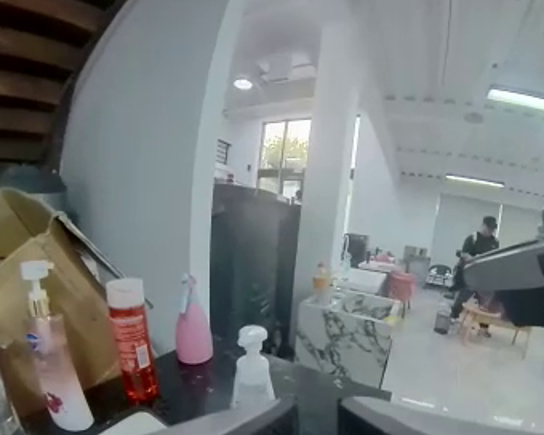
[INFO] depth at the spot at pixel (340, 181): 1.45 m
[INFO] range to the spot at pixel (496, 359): 1.74 m
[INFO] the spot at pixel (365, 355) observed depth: 0.90 m
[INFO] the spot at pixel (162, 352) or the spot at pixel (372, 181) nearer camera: the spot at pixel (162, 352)
